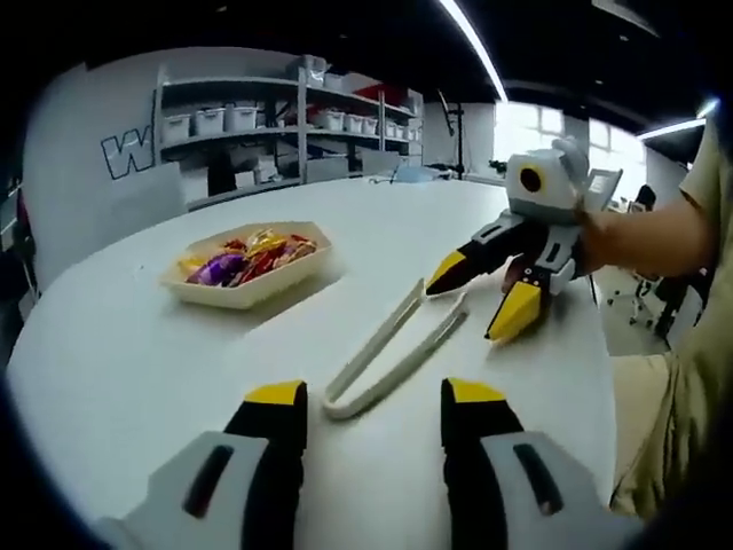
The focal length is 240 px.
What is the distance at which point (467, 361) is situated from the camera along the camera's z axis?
0.475 feet

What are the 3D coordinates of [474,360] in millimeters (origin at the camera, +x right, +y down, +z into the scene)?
(69, 56, 145)

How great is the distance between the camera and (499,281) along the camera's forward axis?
0.241m

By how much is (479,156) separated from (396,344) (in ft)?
18.290

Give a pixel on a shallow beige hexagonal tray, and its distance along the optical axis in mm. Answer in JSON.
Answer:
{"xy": [246, 289], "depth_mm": 171}

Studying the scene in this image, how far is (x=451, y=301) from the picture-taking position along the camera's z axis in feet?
0.681

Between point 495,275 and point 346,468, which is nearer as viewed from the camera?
point 346,468

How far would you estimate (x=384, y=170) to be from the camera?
258.2 centimetres

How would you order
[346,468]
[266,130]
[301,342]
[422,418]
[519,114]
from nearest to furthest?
[346,468] → [422,418] → [301,342] → [266,130] → [519,114]

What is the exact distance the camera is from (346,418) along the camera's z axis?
110 millimetres

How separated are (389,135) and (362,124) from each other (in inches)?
26.44

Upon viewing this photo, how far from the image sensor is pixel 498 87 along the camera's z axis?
3.064 m

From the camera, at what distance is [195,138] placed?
1.296m

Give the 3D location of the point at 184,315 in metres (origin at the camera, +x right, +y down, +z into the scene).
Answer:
(-0.181, 0.038, 0.181)

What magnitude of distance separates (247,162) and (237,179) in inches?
11.16

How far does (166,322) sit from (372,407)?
0.207m

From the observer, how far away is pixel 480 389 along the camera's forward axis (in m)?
0.094

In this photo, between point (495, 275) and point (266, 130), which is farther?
point (266, 130)
